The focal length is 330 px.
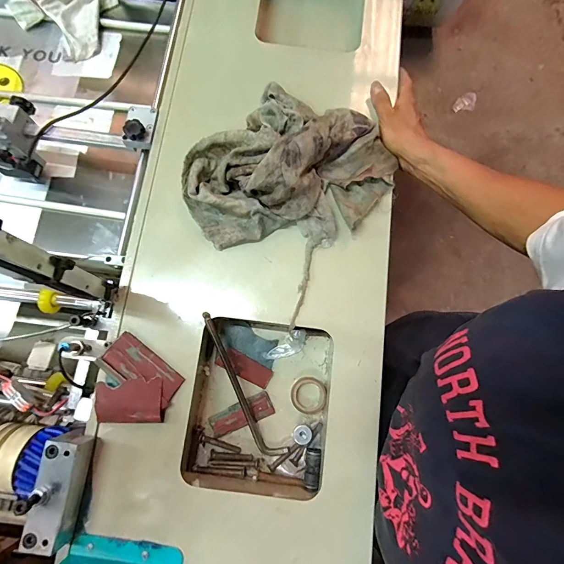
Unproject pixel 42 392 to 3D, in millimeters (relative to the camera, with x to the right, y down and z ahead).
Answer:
(-300, 139, 415)

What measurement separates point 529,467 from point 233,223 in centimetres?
35.5

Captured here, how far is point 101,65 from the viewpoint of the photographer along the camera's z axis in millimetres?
583

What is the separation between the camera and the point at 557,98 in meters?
1.504

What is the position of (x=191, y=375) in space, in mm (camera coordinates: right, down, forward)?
(-108, 112, 394)

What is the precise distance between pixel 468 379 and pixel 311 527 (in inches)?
10.02

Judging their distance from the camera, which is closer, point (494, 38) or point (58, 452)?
point (58, 452)

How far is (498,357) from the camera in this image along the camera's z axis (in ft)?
0.745

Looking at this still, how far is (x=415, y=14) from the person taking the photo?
1.470 m

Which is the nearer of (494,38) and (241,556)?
(241,556)

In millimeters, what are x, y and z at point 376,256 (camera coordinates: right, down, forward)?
(123, -33, 431)

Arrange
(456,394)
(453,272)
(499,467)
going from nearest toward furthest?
(499,467) → (456,394) → (453,272)

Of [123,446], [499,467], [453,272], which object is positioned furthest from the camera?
[453,272]

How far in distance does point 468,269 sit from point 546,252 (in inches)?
47.83

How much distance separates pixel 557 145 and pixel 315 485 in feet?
5.974

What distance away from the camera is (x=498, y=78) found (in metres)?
1.590

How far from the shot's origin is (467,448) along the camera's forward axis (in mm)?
235

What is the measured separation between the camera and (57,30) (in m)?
0.587

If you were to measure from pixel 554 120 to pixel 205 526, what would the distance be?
1.993m

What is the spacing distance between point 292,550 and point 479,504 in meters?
0.236

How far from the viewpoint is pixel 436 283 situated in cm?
143.3

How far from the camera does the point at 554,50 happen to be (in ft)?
5.177

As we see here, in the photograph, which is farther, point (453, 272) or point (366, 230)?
point (453, 272)
